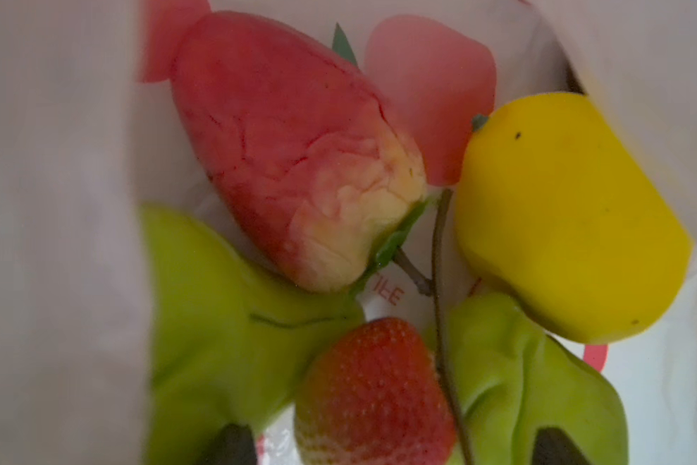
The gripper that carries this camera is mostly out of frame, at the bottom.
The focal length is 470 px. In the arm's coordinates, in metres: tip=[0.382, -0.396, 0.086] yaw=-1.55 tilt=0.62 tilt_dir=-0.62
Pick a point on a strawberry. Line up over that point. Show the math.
Strawberry: at (373, 408)
Where the gripper would land: (365, 428)
Error right in the image ≈ 0.002 m
Error up in the image ≈ 0.004 m
Image right, in the arm's axes = (cos(yaw), sin(yaw)) = (cos(-1.55), sin(-1.55)) = (0.021, -1.000)
Image up, in the arm's axes = (-sin(yaw), cos(yaw)) = (1.000, 0.021)
Move = error right × image right + error up × image up = 0.002 × (0.021, -1.000) + 0.004 × (1.000, 0.021) = (0.004, -0.002) m
New position = tip + move = (0.382, -0.396) + (0.004, -0.002) = (0.386, -0.398) m
Length of the move = √(0.004² + (-0.002)²) = 0.004 m
Already lined up (within 0.02 m)? 0.004 < 0.02, so yes
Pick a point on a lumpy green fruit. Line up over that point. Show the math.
Lumpy green fruit: at (218, 322)
Where the gripper would land: (365, 428)
Error right in the image ≈ -0.032 m
Error up in the image ≈ 0.024 m
Image right, in the arm's axes = (cos(yaw), sin(yaw)) = (cos(-1.55), sin(-1.55)) = (0.021, -1.000)
Image up, in the arm's axes = (-sin(yaw), cos(yaw)) = (1.000, 0.021)
Move = error right × image right + error up × image up = -0.032 × (0.021, -1.000) + 0.024 × (1.000, 0.021) = (0.023, 0.033) m
New position = tip + move = (0.382, -0.396) + (0.023, 0.033) = (0.405, -0.363) m
Length of the move = √(0.023² + 0.033²) = 0.040 m
Already lined up (within 0.02 m)? 0.040 ≥ 0.02, so no
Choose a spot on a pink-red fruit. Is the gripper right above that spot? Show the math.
Pink-red fruit: at (299, 146)
Where the gripper would land: (365, 428)
Error right in the image ≈ -0.013 m
Error up in the image ≈ 0.061 m
Image right, in the arm's axes = (cos(yaw), sin(yaw)) = (cos(-1.55), sin(-1.55)) = (0.021, -1.000)
Image up, in the arm's axes = (-sin(yaw), cos(yaw)) = (1.000, 0.021)
Move = error right × image right + error up × image up = -0.013 × (0.021, -1.000) + 0.061 × (1.000, 0.021) = (0.061, 0.014) m
New position = tip + move = (0.382, -0.396) + (0.061, 0.014) = (0.443, -0.382) m
Length of the move = √(0.061² + 0.014²) = 0.063 m
Lined up (within 0.02 m)? 0.063 ≥ 0.02, so no
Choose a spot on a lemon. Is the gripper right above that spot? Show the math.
Lemon: at (570, 218)
Where the gripper would land: (365, 428)
Error right in the image ≈ 0.065 m
Error up in the image ≈ 0.044 m
Image right, in the arm's axes = (cos(yaw), sin(yaw)) = (cos(-1.55), sin(-1.55)) = (0.021, -1.000)
Image up, in the arm's axes = (-sin(yaw), cos(yaw)) = (1.000, 0.021)
Move = error right × image right + error up × image up = 0.065 × (0.021, -1.000) + 0.044 × (1.000, 0.021) = (0.045, -0.064) m
New position = tip + move = (0.382, -0.396) + (0.045, -0.064) = (0.427, -0.460) m
Length of the move = √(0.045² + (-0.064)²) = 0.078 m
Lined up (within 0.02 m)? 0.078 ≥ 0.02, so no
